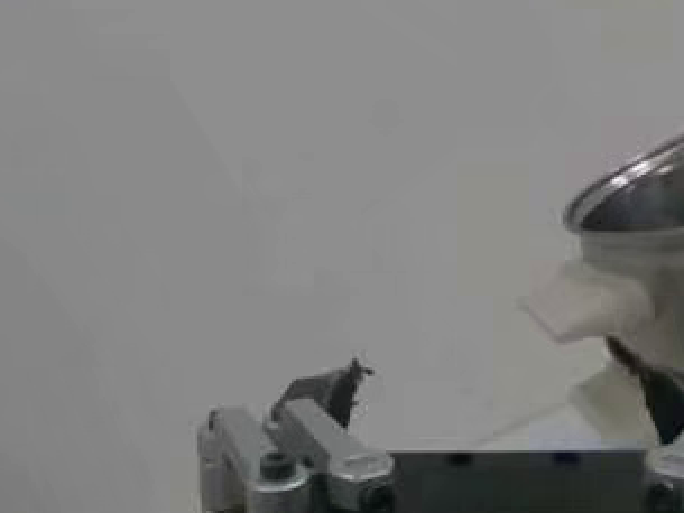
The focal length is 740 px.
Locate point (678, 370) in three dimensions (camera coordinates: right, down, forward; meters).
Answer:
(0.143, 0.049, 0.300)

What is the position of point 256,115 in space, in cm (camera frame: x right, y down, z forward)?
(-6.6, -11.4, 60.5)

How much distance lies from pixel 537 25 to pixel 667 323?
37.5 cm

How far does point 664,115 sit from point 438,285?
251 mm

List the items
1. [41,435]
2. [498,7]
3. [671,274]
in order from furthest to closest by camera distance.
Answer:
[41,435]
[498,7]
[671,274]

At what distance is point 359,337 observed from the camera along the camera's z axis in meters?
0.641

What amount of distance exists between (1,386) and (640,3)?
616 mm

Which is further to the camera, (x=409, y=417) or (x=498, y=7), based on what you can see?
(x=409, y=417)

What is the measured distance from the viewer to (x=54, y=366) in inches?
25.28

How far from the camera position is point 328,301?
634mm

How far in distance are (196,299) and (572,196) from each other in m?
0.329

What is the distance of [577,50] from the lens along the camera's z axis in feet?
1.963

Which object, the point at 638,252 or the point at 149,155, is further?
the point at 149,155

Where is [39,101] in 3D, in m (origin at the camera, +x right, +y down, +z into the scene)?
(-0.229, -0.120, 0.602)

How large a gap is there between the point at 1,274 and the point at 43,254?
1.41 inches

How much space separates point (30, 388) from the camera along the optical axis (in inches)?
25.41

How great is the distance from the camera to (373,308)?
25.03 inches

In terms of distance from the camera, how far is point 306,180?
61.5 centimetres

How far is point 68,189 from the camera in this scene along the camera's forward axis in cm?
61.5

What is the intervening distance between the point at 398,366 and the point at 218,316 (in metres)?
0.156

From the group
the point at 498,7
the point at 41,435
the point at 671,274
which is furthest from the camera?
the point at 41,435

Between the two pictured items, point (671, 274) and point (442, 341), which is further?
point (442, 341)

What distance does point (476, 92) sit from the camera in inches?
23.75
